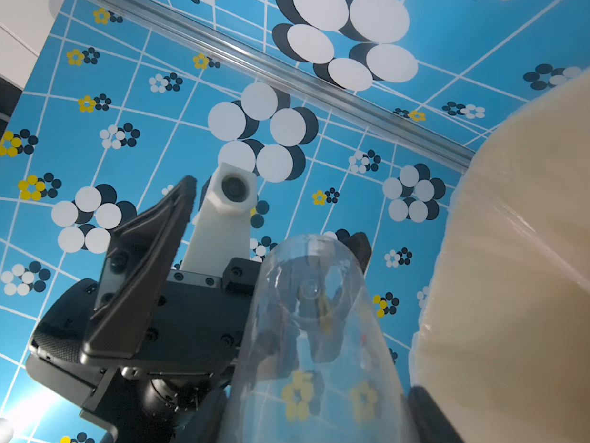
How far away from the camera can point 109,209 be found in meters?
0.658

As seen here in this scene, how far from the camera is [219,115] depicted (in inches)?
26.86

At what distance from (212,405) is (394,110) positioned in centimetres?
70.6

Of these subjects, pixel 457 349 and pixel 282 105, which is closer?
pixel 457 349

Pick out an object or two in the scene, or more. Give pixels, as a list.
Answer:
- jar (320, 366)

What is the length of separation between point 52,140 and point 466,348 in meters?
0.778

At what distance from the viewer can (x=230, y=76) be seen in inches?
27.08

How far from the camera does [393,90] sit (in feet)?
2.075

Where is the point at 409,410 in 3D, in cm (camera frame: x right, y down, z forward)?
(3.0, 4.6, 8.3)

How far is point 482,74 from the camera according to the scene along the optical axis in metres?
0.494

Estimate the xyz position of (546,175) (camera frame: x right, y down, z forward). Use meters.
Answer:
(0.181, -0.031, 0.224)

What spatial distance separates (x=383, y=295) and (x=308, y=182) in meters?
0.281

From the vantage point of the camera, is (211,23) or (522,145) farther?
(211,23)

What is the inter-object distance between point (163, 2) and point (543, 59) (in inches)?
26.80

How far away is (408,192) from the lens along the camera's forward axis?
0.706m

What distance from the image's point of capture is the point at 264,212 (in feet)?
2.227

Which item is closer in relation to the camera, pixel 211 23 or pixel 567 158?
pixel 567 158

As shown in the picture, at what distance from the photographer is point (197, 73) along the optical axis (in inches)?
26.87
